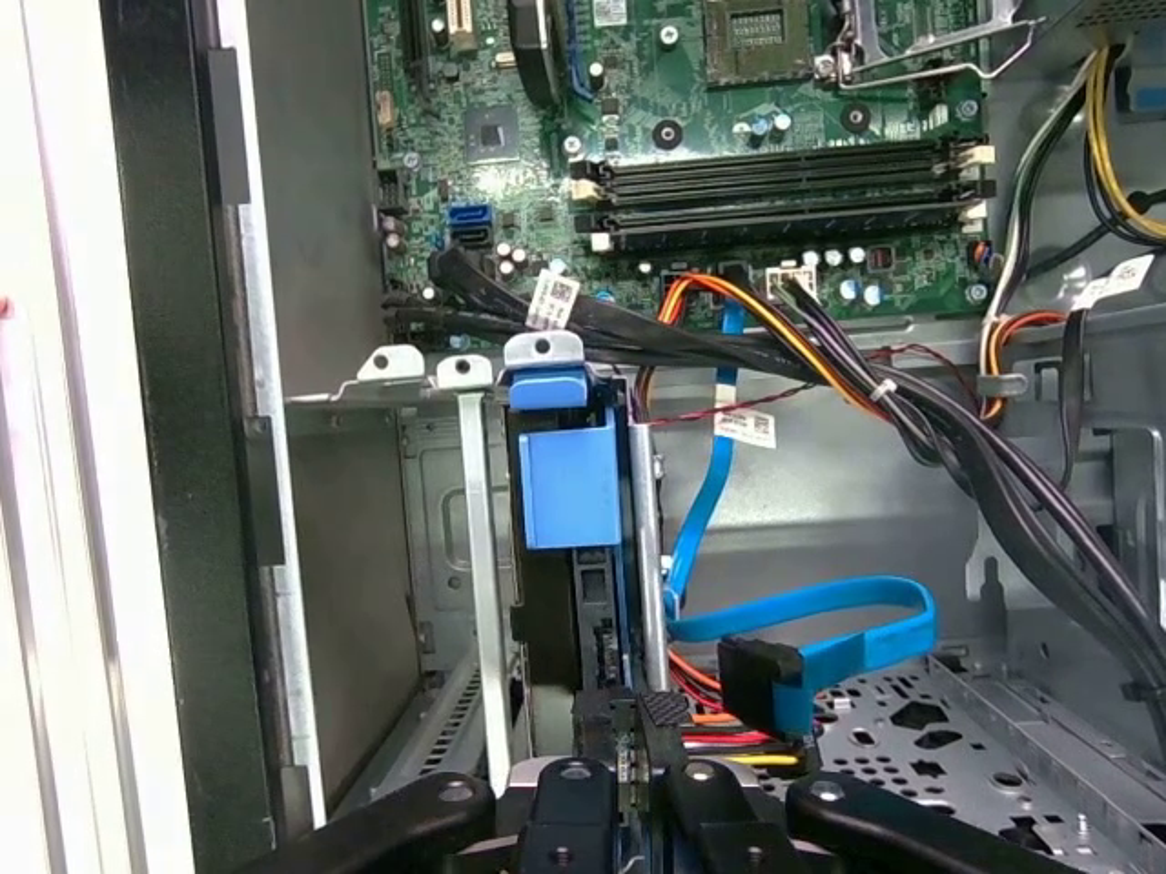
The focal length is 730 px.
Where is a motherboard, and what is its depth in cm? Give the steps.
Location: (613, 144)
Opposite edges: (376, 160), (990, 160)
Size in pixels = 990 - 376 = 614 px
Real size ≈ 24.1 cm
Distance = focal length * real size / size in pixels = 730 * 24.1 / 614 = 28.7 cm
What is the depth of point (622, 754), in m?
0.129
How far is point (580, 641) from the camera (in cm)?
16.8
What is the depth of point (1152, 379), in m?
0.206
